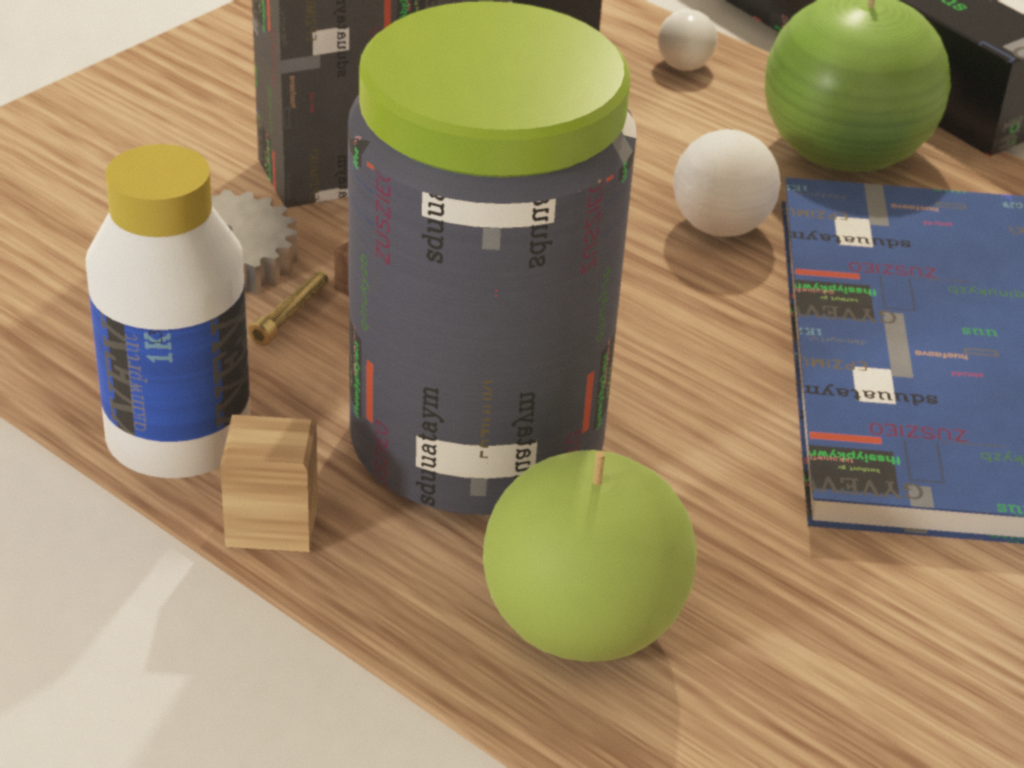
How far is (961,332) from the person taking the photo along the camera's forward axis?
655 millimetres

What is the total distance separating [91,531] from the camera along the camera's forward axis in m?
0.578

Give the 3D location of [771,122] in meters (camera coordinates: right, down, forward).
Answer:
(0.108, -0.108, 0.783)

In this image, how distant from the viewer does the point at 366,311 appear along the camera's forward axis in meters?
0.554

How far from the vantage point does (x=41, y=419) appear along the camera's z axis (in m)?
0.613

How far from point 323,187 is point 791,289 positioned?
18.0 cm

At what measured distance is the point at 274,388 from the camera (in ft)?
2.072

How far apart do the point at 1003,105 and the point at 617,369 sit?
0.219 metres

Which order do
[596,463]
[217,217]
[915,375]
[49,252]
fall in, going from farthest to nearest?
[49,252]
[915,375]
[217,217]
[596,463]

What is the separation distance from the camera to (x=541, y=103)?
0.511 m

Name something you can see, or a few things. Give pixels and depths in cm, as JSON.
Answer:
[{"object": "jar", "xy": [484, 246], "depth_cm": 51.7}, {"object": "bolt", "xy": [275, 319], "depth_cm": 65.0}]

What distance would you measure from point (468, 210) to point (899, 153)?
0.908 feet

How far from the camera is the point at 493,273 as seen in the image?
0.523 m

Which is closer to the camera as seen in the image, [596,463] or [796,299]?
[596,463]

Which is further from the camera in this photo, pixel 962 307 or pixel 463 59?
pixel 962 307

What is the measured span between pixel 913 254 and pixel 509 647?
9.51 inches

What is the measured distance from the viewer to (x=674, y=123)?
0.778 meters

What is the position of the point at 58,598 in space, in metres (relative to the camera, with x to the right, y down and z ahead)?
(-0.133, 0.063, 0.555)
